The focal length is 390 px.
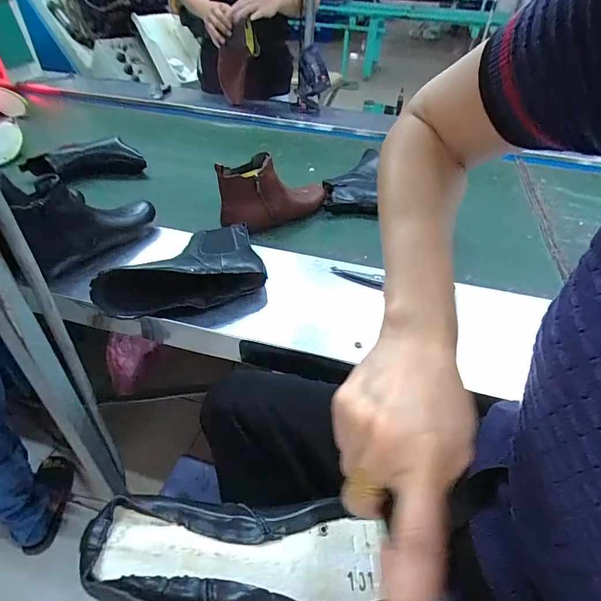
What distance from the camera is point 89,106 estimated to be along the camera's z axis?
1507mm

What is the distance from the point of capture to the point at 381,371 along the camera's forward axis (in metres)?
0.23

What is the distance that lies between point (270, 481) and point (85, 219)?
51.8cm

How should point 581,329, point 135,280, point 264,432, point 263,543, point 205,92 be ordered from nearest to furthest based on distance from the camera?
point 581,329, point 263,543, point 264,432, point 135,280, point 205,92

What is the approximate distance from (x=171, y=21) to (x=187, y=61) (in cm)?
23.1

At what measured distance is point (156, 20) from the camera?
1800mm

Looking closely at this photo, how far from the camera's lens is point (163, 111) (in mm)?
1402

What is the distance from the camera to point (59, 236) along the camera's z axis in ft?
2.09

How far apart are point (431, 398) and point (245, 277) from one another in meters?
0.43

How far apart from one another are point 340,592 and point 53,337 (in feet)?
1.48

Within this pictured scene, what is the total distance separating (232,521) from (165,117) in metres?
1.50

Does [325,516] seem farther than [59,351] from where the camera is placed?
No

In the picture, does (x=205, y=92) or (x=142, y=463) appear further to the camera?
(x=205, y=92)

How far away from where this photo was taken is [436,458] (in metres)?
0.19

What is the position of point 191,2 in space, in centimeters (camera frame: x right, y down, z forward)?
(-37.4, -102.0, 131.8)

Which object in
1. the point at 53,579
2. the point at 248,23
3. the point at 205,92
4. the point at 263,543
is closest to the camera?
the point at 263,543

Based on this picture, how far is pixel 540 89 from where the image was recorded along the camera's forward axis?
8.76 inches

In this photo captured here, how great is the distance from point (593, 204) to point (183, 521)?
3.598 ft

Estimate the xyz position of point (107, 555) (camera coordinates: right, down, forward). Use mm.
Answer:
(-121, 161, 242)

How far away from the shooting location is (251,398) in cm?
50.0

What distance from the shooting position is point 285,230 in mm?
816

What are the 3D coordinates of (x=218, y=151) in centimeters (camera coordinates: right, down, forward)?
(-25.8, -47.0, 121.8)

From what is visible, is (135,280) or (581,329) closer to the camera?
(581,329)
